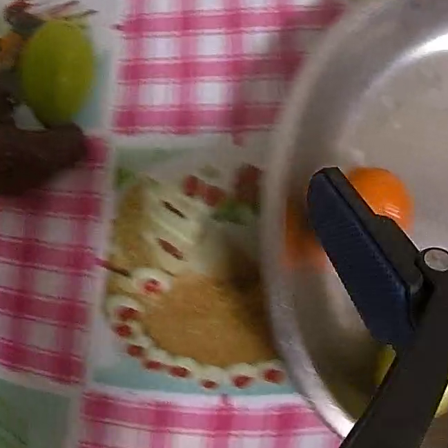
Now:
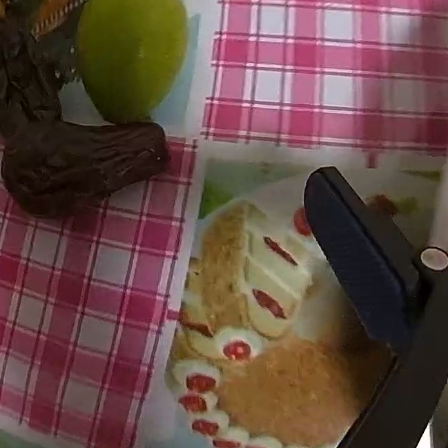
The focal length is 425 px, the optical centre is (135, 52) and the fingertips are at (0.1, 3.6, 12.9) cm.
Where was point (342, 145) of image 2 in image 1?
[217, 132]
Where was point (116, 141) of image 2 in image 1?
[50, 140]
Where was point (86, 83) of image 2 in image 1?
[28, 103]
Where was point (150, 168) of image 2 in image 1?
[74, 156]
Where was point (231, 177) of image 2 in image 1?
[134, 160]
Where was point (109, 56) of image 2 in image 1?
[41, 83]
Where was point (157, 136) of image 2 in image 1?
[77, 135]
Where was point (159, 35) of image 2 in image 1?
[73, 65]
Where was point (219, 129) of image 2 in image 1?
[123, 127]
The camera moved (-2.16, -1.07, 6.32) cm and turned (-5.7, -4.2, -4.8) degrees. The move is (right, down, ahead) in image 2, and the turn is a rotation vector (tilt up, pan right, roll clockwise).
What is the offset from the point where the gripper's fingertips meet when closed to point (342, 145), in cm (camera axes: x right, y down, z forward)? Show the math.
In image 1: (217, 132)
Lens distortion: too large to triangulate
Depth by eye ≈ 13.1 cm
Right of the camera ≈ 7.1 cm
Down from the camera ≈ 3.2 cm
From the fingertips = (right, down, depth) - fingertips = (7.1, 3.2, 13.1) - (0.1, 3.6, 12.9) = (7.0, -0.4, 0.2) cm
Between the fingers? no
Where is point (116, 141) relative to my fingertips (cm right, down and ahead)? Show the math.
In image 1: (50, 140)
Lens distortion: small
With the camera's turn undone = (50, 140) rotated by (5.7, 4.2, 4.8) degrees = (78, 90)
Shift in y = 90 - 141 = -51 px
Pixels from centre = 90 - 52 = 38 px
Depth = (focal length × move down - pixels from centre × move ahead) / shift = (425 × (-1.07) - 38 × 6.32) / (-51) = (-454.75 - 240.16) / (-51) = -694.91 / (-51) = 13.6 cm
Right of the camera = (x - centre x) × depth / focal length = (116 - 135) × 13.6 / 425 = -0.6 cm
Down from the camera = (y - centre y) × depth / focal length = (141 - 52) × 13.6 / 425 = 2.8 cm
From the fingertips = (right, down, depth) - fingertips = (-0.6, 2.8, 13.6) - (0.1, 3.6, 12.9) = (-0.7, -0.8, 0.7) cm
Between the fingers? maybe
